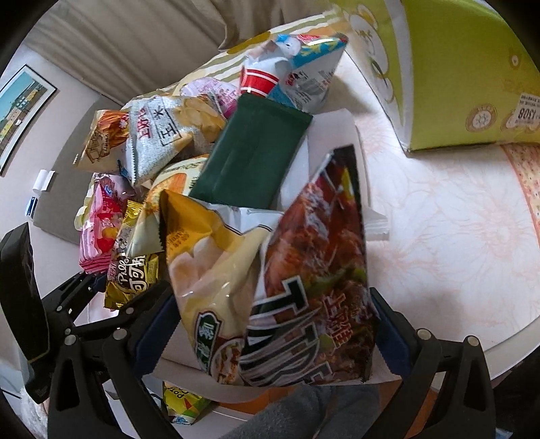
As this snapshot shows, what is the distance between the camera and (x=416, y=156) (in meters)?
0.103

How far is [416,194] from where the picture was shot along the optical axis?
0.098 metres

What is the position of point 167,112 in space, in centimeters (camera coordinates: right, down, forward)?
(-8.8, -10.0, 14.3)

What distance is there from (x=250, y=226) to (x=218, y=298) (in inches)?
1.28

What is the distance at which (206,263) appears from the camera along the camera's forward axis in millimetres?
71

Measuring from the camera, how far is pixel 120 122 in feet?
0.460

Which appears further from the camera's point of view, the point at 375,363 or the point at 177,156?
the point at 177,156

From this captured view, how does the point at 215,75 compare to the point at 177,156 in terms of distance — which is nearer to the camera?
the point at 177,156

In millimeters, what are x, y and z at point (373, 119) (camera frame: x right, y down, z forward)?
(75, -80, 123)

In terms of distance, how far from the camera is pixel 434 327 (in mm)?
70

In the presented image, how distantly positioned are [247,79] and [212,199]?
81 mm

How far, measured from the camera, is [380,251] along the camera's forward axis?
0.098m

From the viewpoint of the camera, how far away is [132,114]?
5.62 inches

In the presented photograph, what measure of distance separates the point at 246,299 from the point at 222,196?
55 millimetres

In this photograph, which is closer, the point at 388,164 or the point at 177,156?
the point at 388,164

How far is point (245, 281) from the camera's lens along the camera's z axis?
0.066 m

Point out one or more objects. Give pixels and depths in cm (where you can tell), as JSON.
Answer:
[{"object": "yellow bag", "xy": [182, 405]}, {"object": "green cardboard box", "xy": [466, 68]}, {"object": "dark green pack", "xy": [253, 155], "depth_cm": 10.5}, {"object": "yellow-white chip bag", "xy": [209, 270], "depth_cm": 6.9}, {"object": "dark red bag", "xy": [317, 287], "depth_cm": 5.4}]

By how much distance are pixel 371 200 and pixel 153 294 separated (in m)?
0.133
